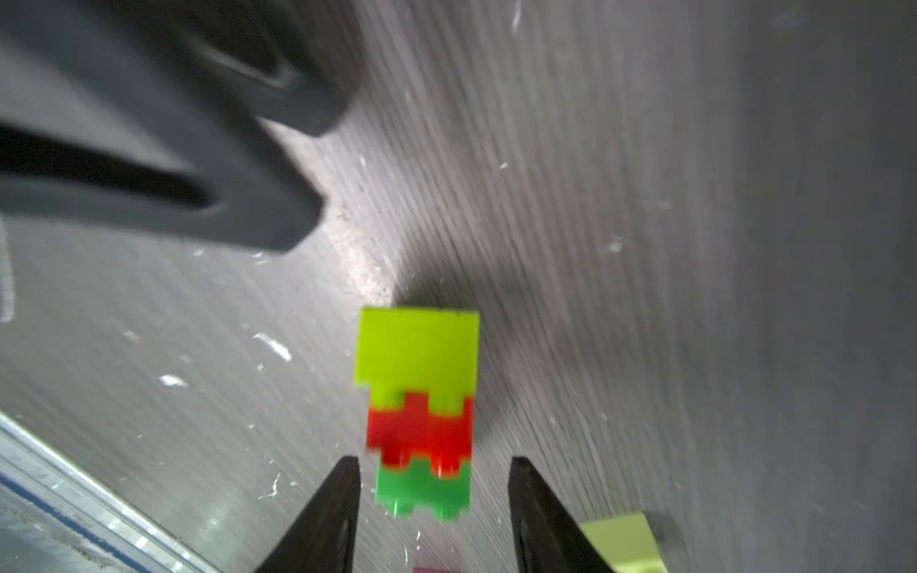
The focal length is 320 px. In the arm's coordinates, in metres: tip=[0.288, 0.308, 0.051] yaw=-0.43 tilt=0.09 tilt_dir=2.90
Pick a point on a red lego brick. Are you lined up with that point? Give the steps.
Red lego brick: at (406, 434)
Spot straight below the gripper: (443, 472)
Offset right in the image: about -0.011 m
Offset up in the image: about 0.012 m
Image right, in the arm's axes = (cos(yaw), sin(yaw)) = (cos(-0.43), sin(-0.43)) = (0.909, -0.417)
Image up, in the arm's axes = (-sin(yaw), cos(yaw)) = (0.417, 0.909)
Move = offset right * image right + offset up * image up = -0.011 * (0.909, -0.417) + 0.012 * (0.417, 0.909) = (-0.005, 0.015) m
Target = tip + move = (0.288, 0.308) + (-0.005, 0.015) = (0.283, 0.323) m
Length of the move = sqrt((-0.005)^2 + 0.015^2) = 0.016 m
Lined up (within 0.02 m)? 0.016 < 0.02, so yes
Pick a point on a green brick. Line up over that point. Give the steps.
Green brick: at (415, 344)
Spot straight below the gripper: (443, 472)
Offset right in the image: about -0.009 m
Offset up in the image: about 0.037 m
Image right, in the arm's axes = (cos(yaw), sin(yaw)) = (cos(-0.43), sin(-0.43)) = (0.909, -0.417)
Image up, in the arm's axes = (-sin(yaw), cos(yaw)) = (0.417, 0.909)
Move = offset right * image right + offset up * image up = -0.009 * (0.909, -0.417) + 0.037 * (0.417, 0.909) = (0.007, 0.037) m
Target = tip + move = (0.288, 0.308) + (0.007, 0.037) = (0.295, 0.345) m
Length of the move = sqrt(0.007^2 + 0.037^2) = 0.038 m
Lined up before the move (within 0.02 m)? 0.038 >= 0.02, so no
